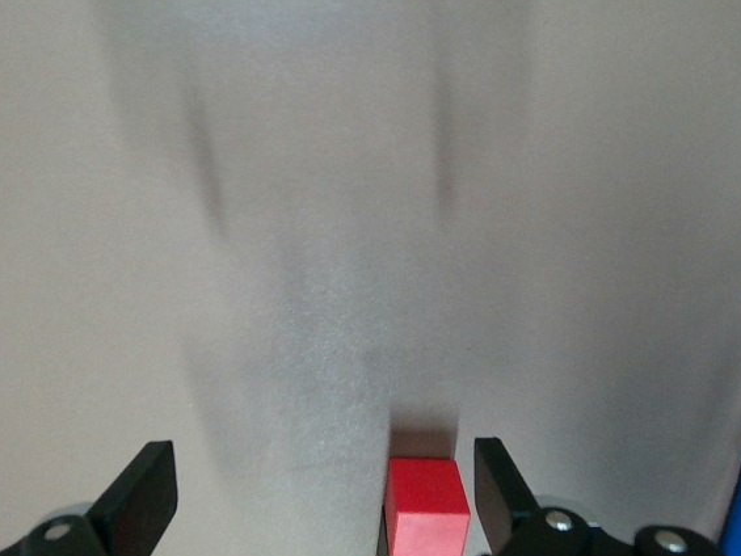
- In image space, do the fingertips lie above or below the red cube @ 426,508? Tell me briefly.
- In the camera image, the fingertips are above the red cube @ 426,508.
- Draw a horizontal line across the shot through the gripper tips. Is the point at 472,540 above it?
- No.
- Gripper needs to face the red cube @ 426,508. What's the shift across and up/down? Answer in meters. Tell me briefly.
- Just 0.043 m right and 0.059 m down.
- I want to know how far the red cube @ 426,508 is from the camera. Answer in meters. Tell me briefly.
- The camera is 0.230 m from the red cube @ 426,508.
